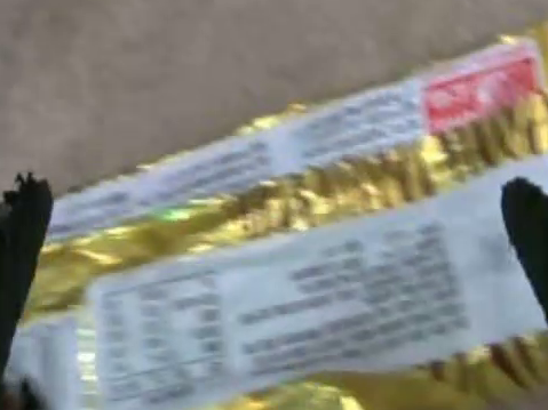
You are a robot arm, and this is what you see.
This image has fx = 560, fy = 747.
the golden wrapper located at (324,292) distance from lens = 13.9 centimetres.
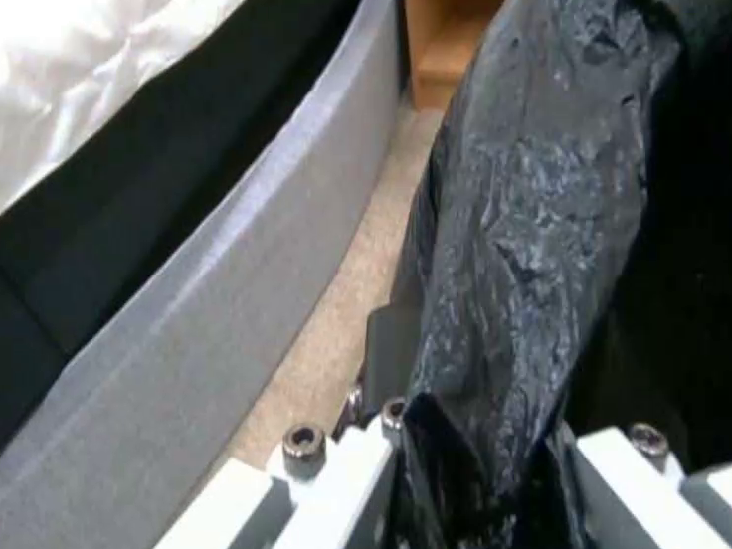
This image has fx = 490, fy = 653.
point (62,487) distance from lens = 43.2 centimetres.
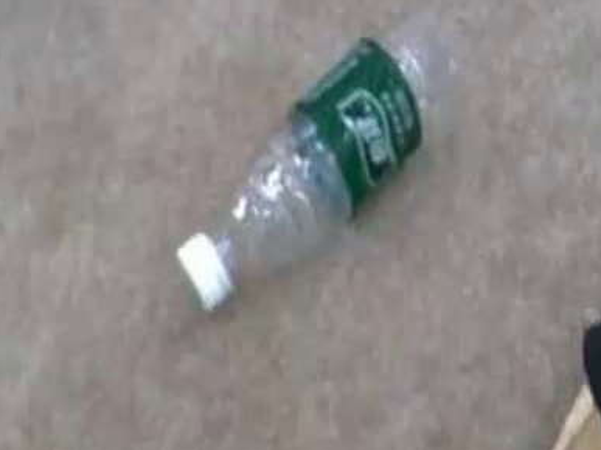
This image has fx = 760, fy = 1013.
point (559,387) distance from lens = 38.2 centimetres.
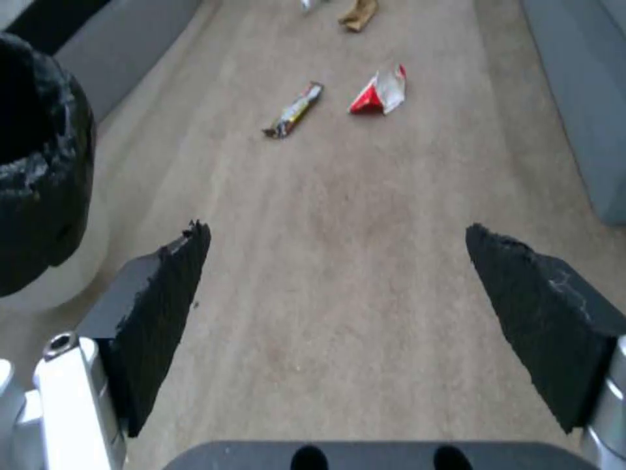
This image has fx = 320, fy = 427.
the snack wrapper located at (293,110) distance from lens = 80.0 centimetres.
